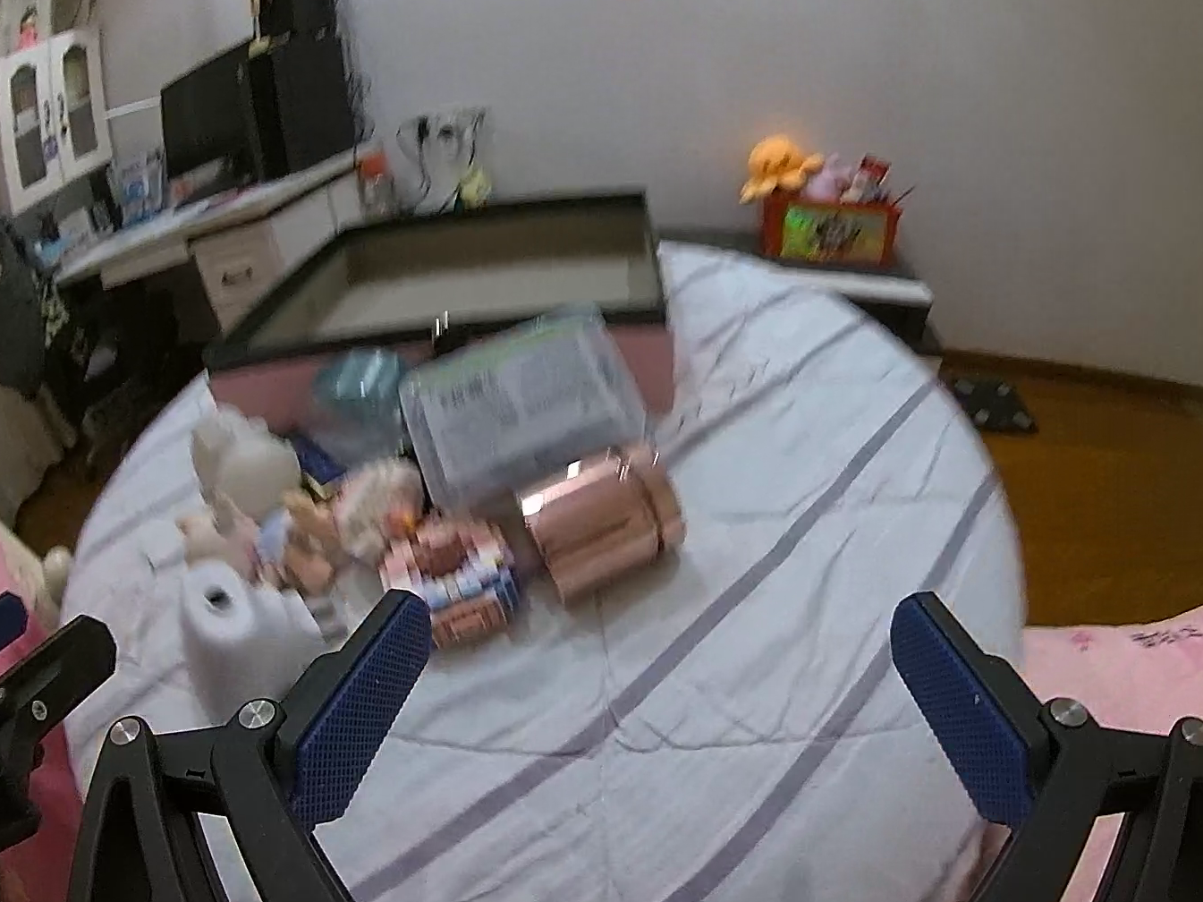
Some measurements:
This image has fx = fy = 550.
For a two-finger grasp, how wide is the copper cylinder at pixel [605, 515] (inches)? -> About 2.0 in, judging by the image.
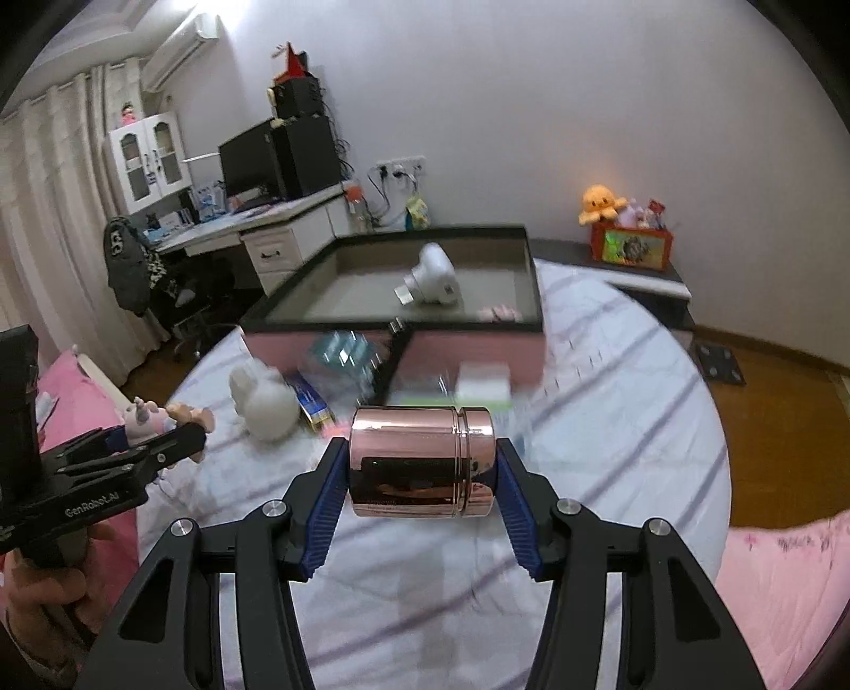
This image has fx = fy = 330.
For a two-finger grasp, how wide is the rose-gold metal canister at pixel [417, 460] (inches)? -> About 1.9 in, judging by the image.
